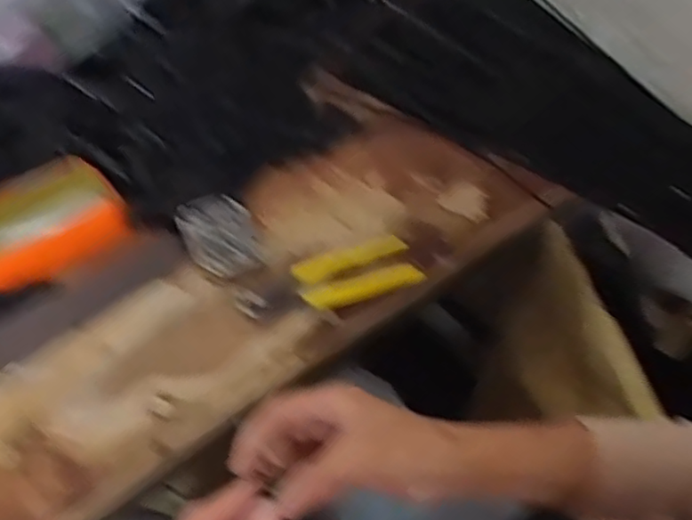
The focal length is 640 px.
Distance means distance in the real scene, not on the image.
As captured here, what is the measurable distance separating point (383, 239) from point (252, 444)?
30.0 centimetres

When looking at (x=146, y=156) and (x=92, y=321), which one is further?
(x=146, y=156)

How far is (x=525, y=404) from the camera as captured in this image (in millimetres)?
766

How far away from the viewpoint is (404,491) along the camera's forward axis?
40.2cm

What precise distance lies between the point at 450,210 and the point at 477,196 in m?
0.031

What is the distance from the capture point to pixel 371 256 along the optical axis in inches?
24.44

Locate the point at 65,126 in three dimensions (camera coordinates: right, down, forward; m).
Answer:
(-0.288, -0.136, 0.661)

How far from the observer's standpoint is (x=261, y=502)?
0.363 metres

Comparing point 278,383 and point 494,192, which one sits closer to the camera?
point 278,383

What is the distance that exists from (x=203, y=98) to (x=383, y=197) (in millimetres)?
231

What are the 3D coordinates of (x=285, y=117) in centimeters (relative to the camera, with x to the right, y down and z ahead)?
(-6.9, -16.2, 73.8)

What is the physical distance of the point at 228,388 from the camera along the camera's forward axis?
55.0 centimetres

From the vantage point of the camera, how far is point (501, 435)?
409 mm

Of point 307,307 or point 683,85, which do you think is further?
point 683,85

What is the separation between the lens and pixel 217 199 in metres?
0.641

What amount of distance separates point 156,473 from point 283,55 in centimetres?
50.0

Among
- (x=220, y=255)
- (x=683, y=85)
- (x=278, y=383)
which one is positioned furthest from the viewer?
(x=683, y=85)

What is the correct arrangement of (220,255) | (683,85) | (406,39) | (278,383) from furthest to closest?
(406,39) → (683,85) → (220,255) → (278,383)

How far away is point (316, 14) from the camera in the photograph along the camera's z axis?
802 mm

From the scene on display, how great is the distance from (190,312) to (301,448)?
21.9cm

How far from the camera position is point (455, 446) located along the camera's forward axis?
395 mm

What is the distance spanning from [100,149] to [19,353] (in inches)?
8.91

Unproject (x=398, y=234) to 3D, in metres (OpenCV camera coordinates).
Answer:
(0.052, -0.025, 0.644)
